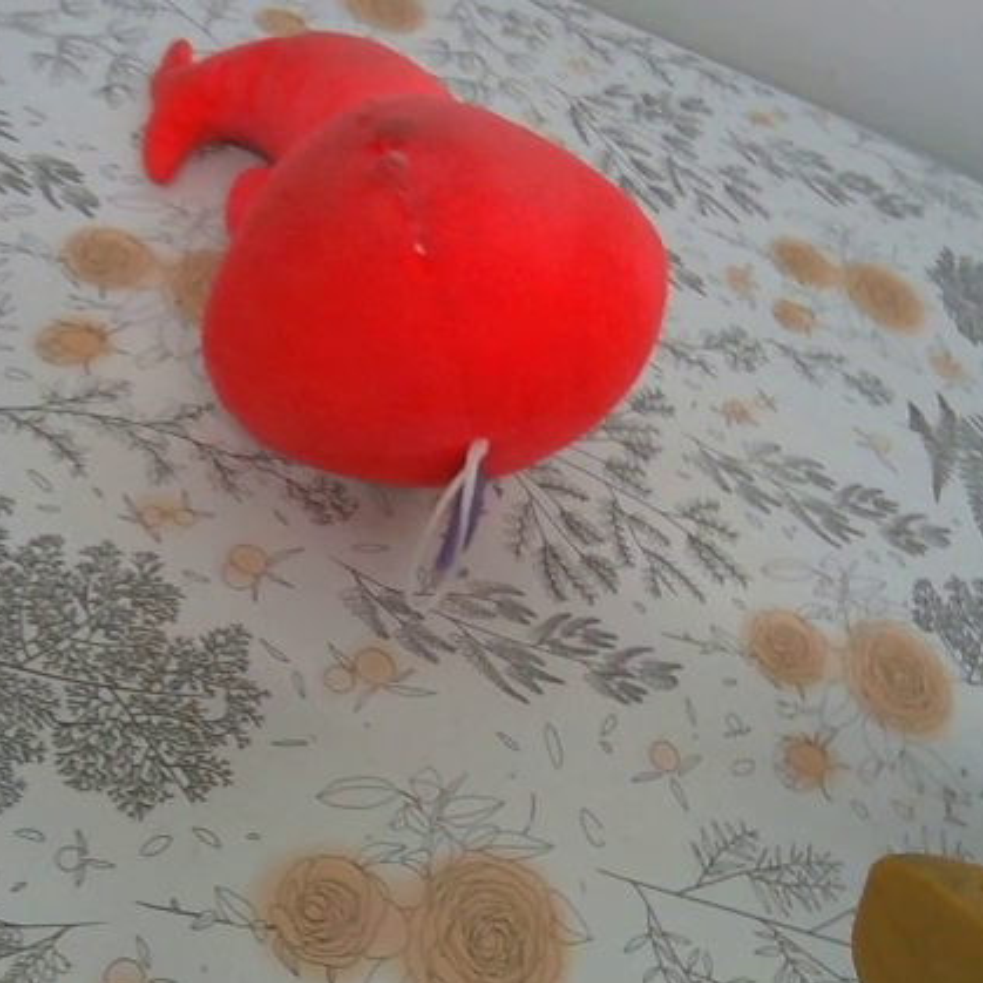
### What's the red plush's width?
The real-world width of the red plush is close to 0.103 meters.

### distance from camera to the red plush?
In this image, the depth of the red plush is roughly 0.214 meters.

